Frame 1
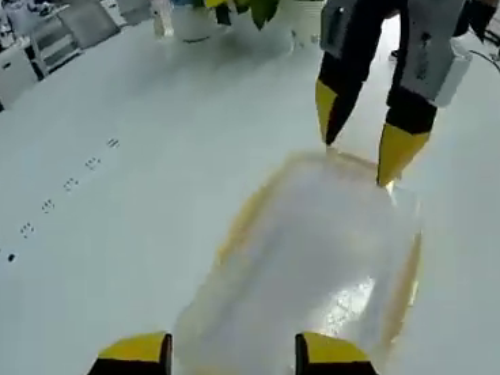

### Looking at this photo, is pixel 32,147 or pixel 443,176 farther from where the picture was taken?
pixel 32,147

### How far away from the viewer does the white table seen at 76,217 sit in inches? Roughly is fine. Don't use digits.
eleven inches

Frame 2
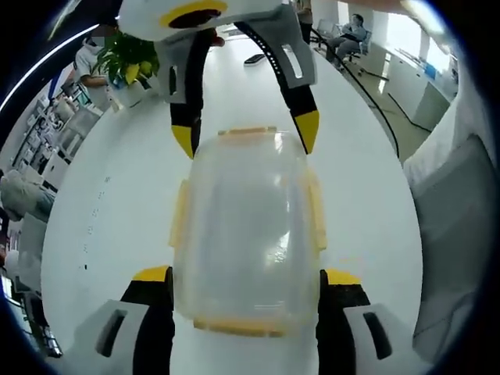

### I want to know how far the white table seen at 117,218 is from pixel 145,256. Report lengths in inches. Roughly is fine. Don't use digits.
four inches

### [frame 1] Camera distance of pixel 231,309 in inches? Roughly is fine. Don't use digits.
eight inches

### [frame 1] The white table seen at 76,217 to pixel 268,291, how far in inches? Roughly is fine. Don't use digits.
nine inches

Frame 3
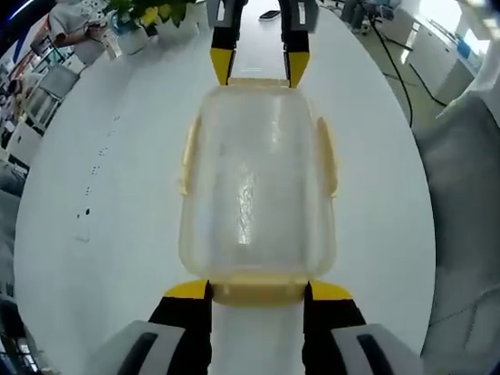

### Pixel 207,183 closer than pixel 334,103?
yes

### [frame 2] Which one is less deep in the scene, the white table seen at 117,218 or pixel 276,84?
the white table seen at 117,218

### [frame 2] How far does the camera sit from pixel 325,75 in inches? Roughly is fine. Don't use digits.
fourteen inches

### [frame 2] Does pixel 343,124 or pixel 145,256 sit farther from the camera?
pixel 343,124

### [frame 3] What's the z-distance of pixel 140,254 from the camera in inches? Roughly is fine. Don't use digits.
nine inches

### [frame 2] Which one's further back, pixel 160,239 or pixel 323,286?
pixel 160,239

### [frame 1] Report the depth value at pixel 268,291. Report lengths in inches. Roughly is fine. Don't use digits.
nine inches

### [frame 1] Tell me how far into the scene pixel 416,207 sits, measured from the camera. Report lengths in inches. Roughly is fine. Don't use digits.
ten inches

